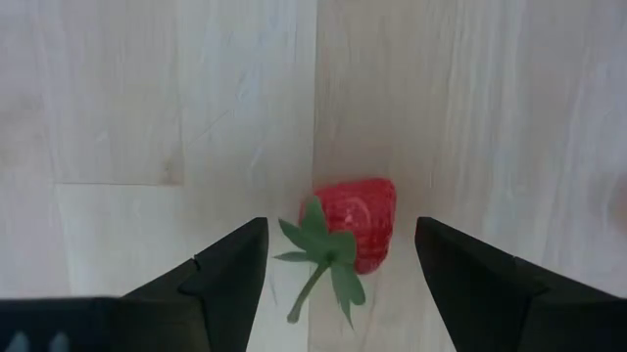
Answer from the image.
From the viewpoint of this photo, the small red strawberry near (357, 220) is 4 inches away.
